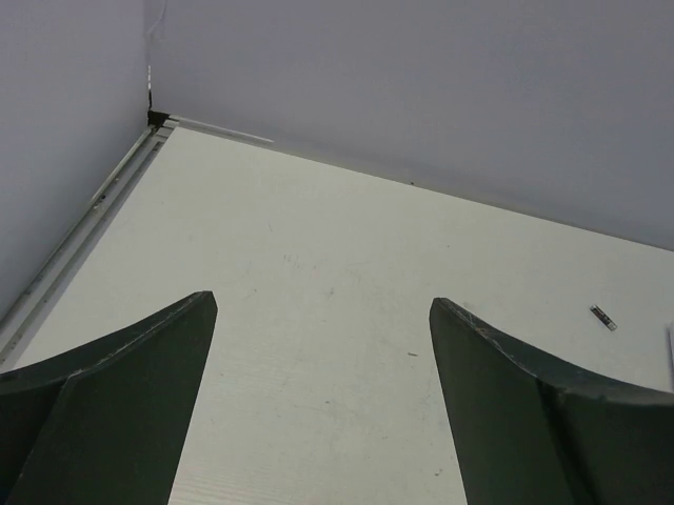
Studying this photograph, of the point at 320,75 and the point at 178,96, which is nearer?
the point at 320,75

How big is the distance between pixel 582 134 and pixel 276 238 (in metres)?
0.539

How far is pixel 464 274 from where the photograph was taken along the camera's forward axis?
2.003 feet

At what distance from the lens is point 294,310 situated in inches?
19.30

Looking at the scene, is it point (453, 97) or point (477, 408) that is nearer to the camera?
point (477, 408)

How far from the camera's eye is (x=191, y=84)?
677 mm

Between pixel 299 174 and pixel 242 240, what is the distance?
185 millimetres

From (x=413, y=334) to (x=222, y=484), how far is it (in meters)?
0.270

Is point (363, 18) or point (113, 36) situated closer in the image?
point (113, 36)

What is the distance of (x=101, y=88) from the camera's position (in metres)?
0.537

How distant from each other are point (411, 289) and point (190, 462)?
0.336 metres

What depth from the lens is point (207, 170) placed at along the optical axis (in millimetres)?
626

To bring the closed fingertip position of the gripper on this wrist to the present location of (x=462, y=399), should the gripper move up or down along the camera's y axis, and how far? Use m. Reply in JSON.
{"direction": "down", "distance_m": 0.021}

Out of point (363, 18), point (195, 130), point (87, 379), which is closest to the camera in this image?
point (87, 379)

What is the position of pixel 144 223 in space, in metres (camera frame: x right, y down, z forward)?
(-0.242, -0.043, 0.525)

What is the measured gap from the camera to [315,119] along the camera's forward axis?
0.707 metres

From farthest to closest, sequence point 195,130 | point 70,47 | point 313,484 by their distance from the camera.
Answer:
point 195,130
point 70,47
point 313,484

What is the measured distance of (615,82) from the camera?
2.026 feet

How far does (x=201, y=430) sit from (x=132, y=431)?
0.315 m

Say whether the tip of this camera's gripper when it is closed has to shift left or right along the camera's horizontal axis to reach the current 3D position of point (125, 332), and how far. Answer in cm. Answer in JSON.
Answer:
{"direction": "left", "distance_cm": 4.7}

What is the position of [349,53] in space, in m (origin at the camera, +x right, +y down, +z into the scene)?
(0.022, -0.308, 0.620)

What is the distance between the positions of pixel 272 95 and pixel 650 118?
0.610 meters

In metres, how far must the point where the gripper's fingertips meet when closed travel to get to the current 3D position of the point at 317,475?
0.286

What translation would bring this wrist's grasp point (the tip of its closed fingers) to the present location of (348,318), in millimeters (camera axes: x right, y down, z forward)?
(21, 57, 353)

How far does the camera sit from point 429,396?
1.496 feet

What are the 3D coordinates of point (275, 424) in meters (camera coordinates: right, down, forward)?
(-0.057, 0.160, 0.394)

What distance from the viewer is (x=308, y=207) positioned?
0.626 metres
